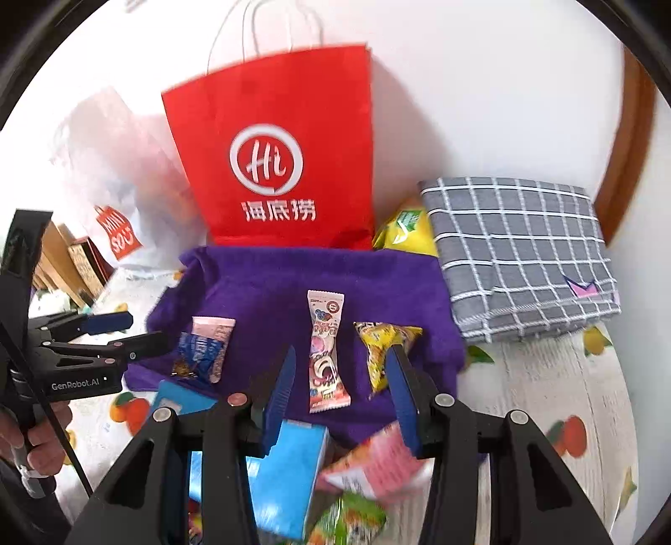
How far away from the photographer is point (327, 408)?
0.695 feet

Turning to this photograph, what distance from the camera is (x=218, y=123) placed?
210mm

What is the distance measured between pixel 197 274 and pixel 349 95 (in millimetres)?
292

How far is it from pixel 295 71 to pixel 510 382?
1.219ft

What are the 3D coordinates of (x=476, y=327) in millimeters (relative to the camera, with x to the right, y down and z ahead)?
(138, 43, 235)

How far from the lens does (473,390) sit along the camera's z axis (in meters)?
0.216

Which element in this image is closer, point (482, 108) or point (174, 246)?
point (482, 108)

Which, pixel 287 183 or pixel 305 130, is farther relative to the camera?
pixel 287 183

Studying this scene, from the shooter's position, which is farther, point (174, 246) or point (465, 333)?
point (174, 246)

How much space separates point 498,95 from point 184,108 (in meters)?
0.395

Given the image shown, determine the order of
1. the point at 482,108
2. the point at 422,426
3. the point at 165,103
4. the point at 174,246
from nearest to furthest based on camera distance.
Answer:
the point at 422,426 < the point at 165,103 < the point at 482,108 < the point at 174,246

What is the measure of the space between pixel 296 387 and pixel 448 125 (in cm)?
37.5

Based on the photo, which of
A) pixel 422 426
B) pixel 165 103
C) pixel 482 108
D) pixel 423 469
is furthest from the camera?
pixel 482 108

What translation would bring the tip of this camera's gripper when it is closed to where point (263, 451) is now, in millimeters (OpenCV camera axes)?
(-24, 13, -67)

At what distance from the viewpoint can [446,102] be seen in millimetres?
261

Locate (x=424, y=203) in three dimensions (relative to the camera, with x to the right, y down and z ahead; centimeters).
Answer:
(11.1, -11.0, 32.2)

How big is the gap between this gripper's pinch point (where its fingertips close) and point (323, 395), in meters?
0.107

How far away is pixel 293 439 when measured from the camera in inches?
5.91

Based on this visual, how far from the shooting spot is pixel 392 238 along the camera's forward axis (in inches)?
12.62

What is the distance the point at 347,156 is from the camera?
236mm

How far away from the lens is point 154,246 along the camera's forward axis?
30.3cm

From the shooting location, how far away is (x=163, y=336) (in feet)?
0.533

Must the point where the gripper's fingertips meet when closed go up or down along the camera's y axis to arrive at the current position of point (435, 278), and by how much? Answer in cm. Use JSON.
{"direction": "up", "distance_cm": 4.4}

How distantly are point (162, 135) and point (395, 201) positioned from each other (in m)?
0.383

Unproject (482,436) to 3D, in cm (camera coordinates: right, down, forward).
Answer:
(4.4, 4.7, 6.1)

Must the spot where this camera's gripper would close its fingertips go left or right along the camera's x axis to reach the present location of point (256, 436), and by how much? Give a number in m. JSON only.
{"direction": "left", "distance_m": 0.026}

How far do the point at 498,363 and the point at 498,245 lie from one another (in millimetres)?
149
